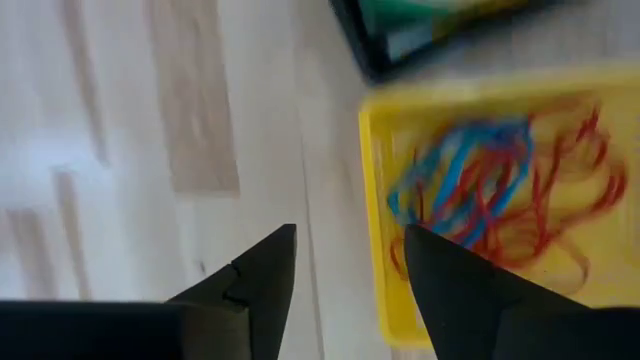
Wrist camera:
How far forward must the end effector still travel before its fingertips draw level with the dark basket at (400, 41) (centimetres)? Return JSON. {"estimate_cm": 7.6}
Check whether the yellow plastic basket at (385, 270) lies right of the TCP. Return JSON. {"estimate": true}
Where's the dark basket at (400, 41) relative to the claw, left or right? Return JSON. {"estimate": "right"}
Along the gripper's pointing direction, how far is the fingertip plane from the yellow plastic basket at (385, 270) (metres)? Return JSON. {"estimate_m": 0.036}
